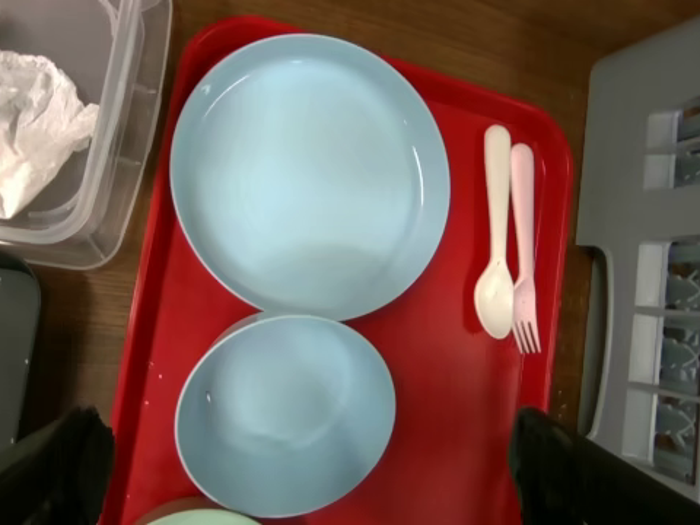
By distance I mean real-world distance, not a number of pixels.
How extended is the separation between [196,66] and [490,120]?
8.64 inches

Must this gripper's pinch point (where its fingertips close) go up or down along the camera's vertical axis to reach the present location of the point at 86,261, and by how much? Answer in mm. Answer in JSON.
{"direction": "up", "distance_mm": 34}

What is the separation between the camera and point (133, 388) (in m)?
0.270

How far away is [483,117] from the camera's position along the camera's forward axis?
368 millimetres

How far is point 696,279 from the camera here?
1.047 feet

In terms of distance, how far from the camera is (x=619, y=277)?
361 mm

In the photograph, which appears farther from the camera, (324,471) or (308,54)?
(308,54)

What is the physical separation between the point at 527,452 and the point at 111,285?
254mm

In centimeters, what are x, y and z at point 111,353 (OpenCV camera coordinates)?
(-14.3, 5.5, 27.2)

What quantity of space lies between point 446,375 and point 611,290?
0.450 ft

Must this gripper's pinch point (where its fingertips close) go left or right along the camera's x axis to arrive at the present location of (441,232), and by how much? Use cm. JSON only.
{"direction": "right", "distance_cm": 7.0}

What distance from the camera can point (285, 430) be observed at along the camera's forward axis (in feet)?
0.980

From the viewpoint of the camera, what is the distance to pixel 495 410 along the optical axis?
0.361 metres

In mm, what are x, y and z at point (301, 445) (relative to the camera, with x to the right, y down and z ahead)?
(-32, 117, 299)

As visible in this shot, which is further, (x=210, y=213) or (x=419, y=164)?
(x=419, y=164)

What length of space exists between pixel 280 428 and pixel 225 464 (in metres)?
0.044

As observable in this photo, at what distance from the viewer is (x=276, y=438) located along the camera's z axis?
0.296 metres

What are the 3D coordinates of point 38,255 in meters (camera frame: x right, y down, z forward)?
(-0.171, -0.004, 0.245)

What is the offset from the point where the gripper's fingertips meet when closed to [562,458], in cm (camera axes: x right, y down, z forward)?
(4.3, -0.2, -1.6)

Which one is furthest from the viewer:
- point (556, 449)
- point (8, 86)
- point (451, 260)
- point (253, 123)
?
point (451, 260)

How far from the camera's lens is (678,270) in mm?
335

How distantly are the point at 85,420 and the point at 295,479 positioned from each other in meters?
0.222

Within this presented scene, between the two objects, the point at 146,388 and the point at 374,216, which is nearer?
the point at 146,388

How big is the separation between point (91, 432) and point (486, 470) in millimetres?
333

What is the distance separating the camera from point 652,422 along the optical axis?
1.094 feet

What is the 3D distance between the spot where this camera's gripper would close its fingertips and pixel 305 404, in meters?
0.216

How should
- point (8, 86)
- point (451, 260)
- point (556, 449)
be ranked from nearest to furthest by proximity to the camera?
point (556, 449) → point (8, 86) → point (451, 260)
